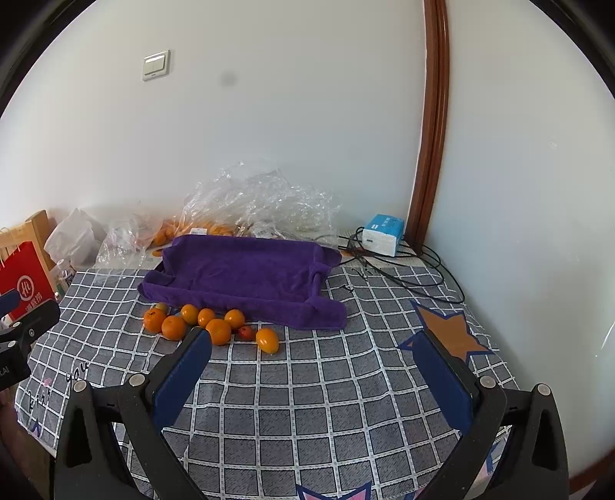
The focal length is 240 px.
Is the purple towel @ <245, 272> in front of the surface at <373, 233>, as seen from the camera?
yes
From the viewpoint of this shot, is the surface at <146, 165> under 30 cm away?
no
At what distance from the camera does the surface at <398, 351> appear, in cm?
About 32.2 cm from the camera.
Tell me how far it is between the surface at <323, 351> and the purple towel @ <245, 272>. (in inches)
Roughly 9.2 in.
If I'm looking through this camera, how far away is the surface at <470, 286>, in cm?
It's 48.3 cm away.
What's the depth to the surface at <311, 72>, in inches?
About 18.8 in from the camera.
